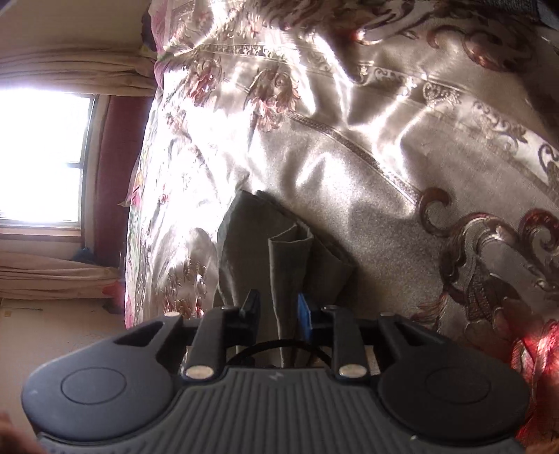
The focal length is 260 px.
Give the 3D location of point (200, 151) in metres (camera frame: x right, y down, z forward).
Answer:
(-0.124, -0.136, 0.397)

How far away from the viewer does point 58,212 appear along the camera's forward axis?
6.279 ft

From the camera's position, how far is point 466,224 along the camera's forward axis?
90mm

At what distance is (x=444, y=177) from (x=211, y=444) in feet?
0.408

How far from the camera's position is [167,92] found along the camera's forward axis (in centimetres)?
56.2

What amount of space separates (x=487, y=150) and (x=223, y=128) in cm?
30.6

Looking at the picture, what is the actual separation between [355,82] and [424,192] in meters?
0.081

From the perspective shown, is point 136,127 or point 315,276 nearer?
point 315,276

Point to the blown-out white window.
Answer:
(38, 153)

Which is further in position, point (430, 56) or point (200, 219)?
point (200, 219)

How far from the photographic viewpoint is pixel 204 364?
5.7cm

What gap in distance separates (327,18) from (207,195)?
272mm

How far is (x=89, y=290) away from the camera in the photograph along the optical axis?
206.8 cm

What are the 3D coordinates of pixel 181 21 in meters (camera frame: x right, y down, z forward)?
(-0.213, -0.476, 0.403)

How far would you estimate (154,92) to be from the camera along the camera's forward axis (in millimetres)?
1610

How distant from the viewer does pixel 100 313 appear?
223.8 cm

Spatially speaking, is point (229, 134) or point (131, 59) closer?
point (229, 134)

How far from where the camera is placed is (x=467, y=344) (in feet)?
0.294
